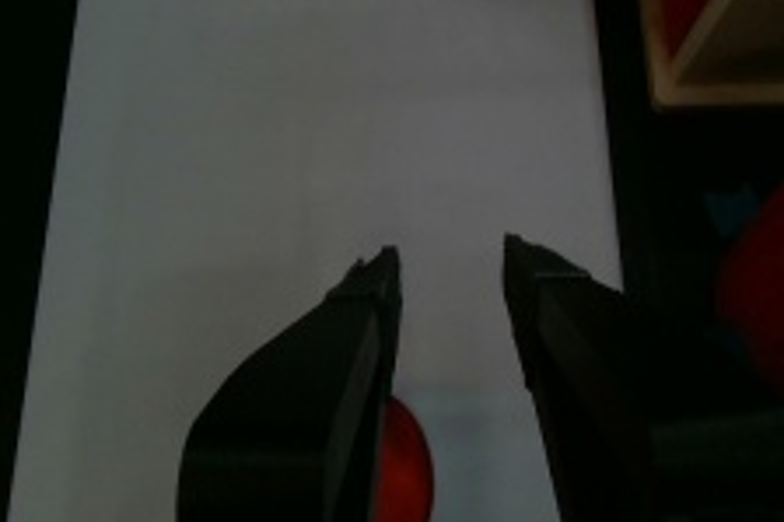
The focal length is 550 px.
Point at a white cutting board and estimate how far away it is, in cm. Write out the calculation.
Location: (327, 106)
Opposite edges: (52, 196), (622, 267)
Size in pixels = √((622 - 52)² + (267 - 196)²) = 574 px
Actual size ≈ 25.0 cm
Distance = focal length · actual size / size in pixels = 550 · 25.0 / 574 = 24.0 cm
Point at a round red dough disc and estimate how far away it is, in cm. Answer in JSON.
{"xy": [390, 485], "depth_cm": 18.4}
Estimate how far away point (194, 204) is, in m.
0.240
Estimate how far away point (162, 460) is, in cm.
21.8
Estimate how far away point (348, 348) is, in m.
0.092
